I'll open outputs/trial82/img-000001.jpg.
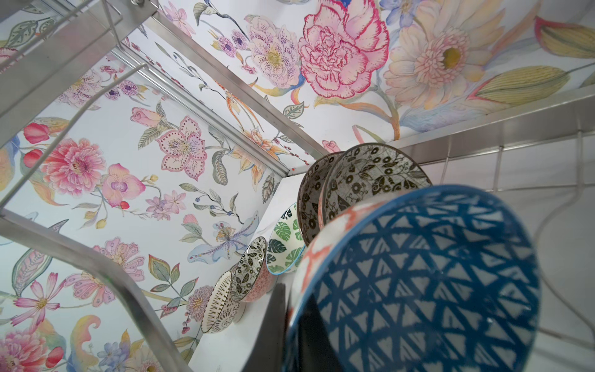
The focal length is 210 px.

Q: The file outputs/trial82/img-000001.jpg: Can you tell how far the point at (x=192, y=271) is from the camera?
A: 60.8cm
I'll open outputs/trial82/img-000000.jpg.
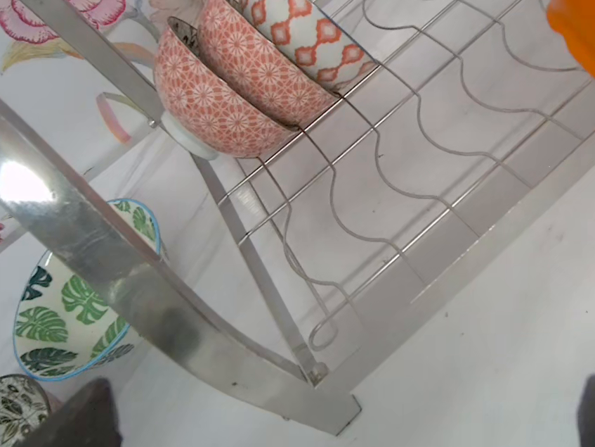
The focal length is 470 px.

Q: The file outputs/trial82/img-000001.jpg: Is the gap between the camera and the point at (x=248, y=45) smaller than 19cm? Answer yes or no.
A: No
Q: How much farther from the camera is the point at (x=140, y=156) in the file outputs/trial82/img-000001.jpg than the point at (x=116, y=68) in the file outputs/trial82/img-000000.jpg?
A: 20.9cm
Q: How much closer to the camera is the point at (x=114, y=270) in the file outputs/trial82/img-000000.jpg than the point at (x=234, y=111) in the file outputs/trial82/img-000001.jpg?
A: 41.7cm
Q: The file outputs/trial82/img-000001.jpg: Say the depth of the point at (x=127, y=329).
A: 53.0cm
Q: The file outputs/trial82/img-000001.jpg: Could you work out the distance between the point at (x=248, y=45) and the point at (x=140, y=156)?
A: 42.7cm
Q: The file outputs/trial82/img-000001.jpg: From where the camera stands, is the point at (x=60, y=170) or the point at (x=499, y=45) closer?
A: The point at (x=499, y=45)
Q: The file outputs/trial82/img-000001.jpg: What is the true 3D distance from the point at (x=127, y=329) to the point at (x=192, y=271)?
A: 18.3cm
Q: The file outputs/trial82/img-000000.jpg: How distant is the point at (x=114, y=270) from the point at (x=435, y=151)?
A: 23.3cm
